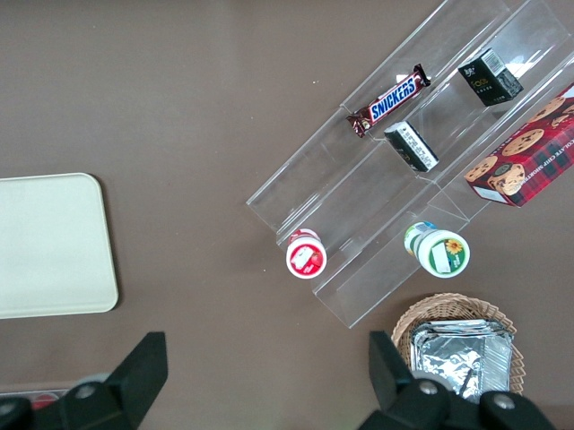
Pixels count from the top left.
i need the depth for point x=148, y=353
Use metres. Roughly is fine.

0.12 metres.

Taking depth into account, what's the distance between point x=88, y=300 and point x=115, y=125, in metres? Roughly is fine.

0.32 metres.

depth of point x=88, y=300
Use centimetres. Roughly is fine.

66 centimetres.

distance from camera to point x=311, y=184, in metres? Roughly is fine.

0.62 metres.

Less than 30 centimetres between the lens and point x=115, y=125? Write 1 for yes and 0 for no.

0

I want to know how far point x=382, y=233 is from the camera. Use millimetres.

621 millimetres.

